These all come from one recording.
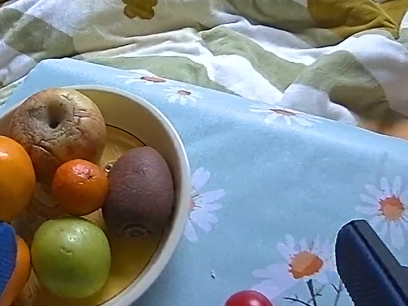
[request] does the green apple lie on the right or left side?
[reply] Left.
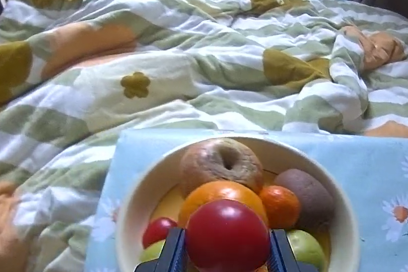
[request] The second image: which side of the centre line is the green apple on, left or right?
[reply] Right.
